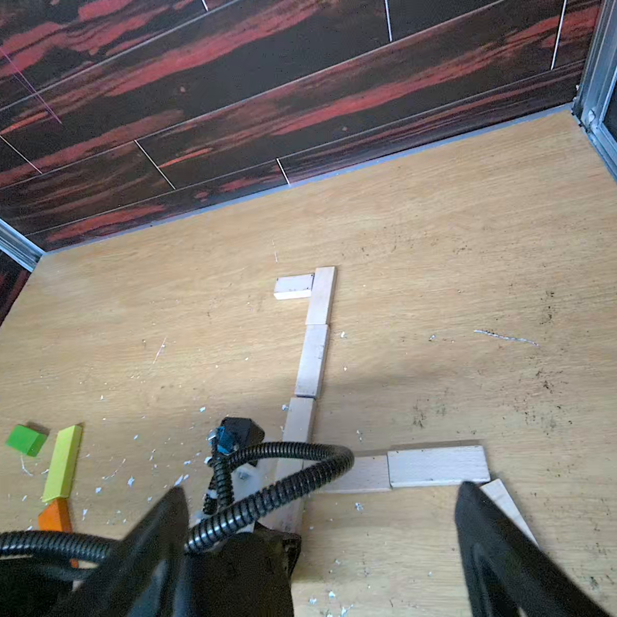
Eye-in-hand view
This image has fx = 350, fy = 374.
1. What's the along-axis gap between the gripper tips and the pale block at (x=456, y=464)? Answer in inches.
6.4
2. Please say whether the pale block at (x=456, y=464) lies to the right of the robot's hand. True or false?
true
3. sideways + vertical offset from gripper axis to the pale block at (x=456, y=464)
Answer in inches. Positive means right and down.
[5.2, 7.0]
